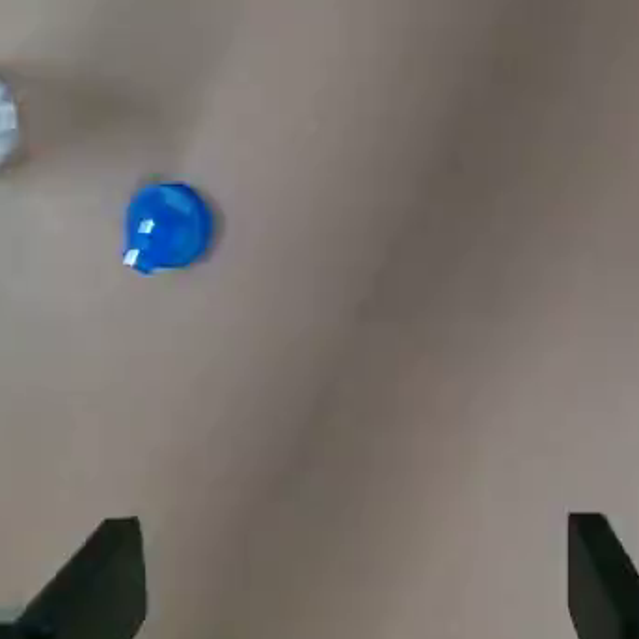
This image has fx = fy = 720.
lateral correction for the cap @ (164,226) ... left
the cap @ (164,226) camera distance ... 510 millimetres
Image-frame vertical shift to point the jaws at the cap @ (164,226) ... up
